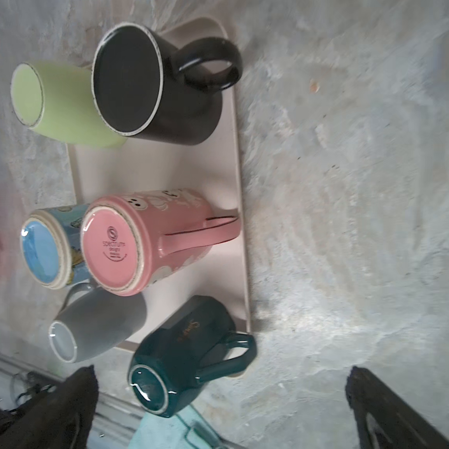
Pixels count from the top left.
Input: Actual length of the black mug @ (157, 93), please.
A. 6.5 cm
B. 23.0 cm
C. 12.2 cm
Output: C. 12.2 cm
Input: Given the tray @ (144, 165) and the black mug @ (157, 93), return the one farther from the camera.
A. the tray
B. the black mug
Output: A. the tray
